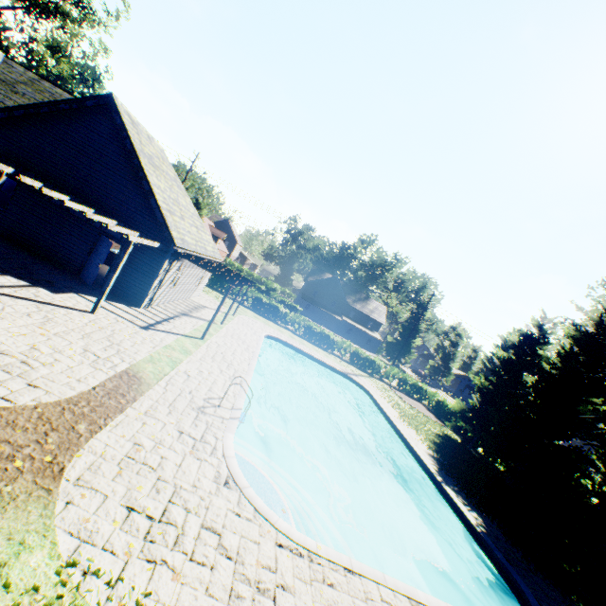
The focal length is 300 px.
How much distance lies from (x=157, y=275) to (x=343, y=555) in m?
12.8

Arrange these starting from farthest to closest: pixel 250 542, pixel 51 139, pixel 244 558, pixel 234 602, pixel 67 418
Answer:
1. pixel 51 139
2. pixel 67 418
3. pixel 250 542
4. pixel 244 558
5. pixel 234 602

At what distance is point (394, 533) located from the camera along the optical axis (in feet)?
40.1

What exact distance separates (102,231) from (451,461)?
2217cm

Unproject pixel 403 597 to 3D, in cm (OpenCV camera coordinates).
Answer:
(209, 610, 627)

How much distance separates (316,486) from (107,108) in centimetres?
1873

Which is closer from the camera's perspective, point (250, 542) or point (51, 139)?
point (250, 542)

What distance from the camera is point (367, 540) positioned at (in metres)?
10.9

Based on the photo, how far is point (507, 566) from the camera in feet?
31.7

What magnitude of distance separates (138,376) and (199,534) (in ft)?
16.5

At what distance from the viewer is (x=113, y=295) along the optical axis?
14.0 meters

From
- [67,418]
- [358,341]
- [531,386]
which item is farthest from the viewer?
[358,341]

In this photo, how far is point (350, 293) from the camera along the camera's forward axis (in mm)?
73812

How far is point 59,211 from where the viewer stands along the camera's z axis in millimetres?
13695

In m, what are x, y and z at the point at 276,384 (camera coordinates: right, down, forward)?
(-2.09, 6.36, 23.52)

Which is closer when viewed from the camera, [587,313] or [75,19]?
[587,313]

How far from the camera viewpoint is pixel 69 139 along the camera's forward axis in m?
13.5

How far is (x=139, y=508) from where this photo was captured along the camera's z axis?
505 centimetres

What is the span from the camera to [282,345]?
2595cm

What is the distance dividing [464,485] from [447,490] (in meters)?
2.68

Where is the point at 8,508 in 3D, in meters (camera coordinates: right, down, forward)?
(-3.96, 2.78, 4.09)

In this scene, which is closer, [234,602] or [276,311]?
[234,602]

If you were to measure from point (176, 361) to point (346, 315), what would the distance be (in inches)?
2397
